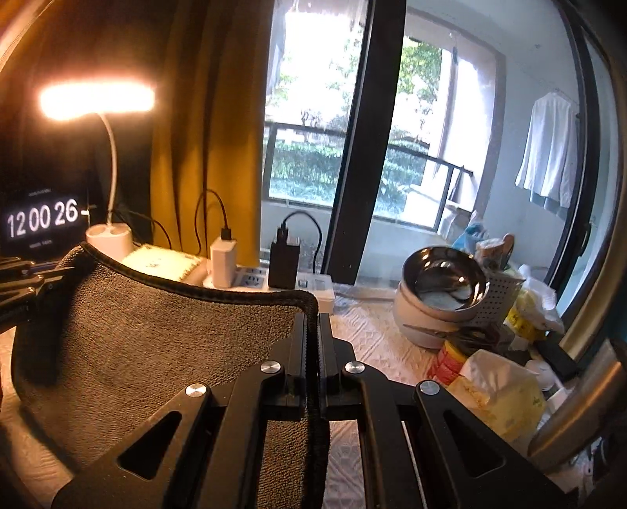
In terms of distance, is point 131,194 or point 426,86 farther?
point 426,86

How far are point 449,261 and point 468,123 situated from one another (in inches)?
83.61

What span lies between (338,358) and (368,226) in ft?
1.362

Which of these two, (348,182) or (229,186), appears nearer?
(229,186)

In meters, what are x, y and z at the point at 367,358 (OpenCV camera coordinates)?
(0.069, 0.122, 0.269)

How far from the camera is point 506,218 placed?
1.601 meters

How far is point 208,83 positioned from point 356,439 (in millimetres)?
464

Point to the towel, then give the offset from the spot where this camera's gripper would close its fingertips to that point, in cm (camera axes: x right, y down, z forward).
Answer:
(156, 336), offset (-10.3, 1.6, 0.1)

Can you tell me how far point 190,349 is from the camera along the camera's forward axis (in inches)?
5.01

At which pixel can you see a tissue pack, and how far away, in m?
(497, 392), 0.145 m

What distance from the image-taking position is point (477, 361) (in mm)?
168

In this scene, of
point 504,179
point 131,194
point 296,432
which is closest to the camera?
point 296,432

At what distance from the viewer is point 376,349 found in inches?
11.19

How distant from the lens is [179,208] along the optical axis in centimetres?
36.6

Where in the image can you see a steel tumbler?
(580,395)

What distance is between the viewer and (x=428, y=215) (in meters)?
2.036

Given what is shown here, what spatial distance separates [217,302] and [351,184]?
372mm

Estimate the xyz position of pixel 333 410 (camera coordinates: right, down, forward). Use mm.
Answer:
(7, 48, 64)

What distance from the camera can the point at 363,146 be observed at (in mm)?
414

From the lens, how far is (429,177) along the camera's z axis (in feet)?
6.256
